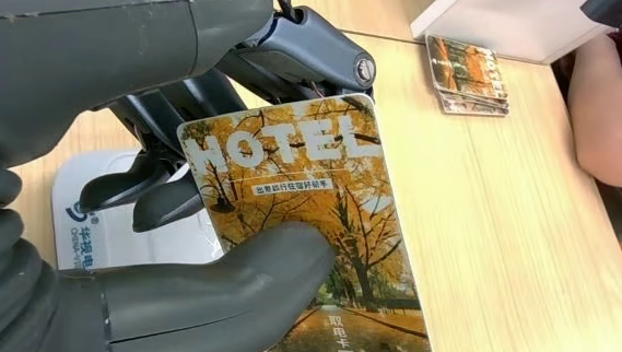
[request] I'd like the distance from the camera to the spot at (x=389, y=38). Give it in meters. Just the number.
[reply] 0.40
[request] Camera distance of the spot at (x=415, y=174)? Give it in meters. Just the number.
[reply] 0.36
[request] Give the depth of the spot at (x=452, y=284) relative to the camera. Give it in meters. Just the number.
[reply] 0.34
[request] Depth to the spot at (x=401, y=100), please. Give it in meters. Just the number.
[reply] 0.38
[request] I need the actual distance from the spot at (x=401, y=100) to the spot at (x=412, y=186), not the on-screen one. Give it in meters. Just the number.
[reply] 0.07
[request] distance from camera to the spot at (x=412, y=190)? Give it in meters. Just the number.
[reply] 0.35
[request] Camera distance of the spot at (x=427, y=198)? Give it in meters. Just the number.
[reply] 0.36
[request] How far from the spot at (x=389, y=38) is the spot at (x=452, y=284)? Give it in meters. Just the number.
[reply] 0.21
